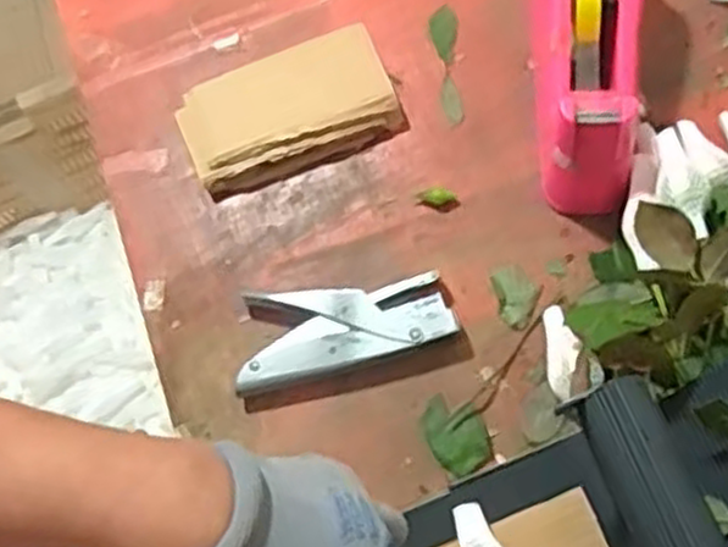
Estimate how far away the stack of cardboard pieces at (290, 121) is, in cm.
66.8
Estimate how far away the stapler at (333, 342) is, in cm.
62.2
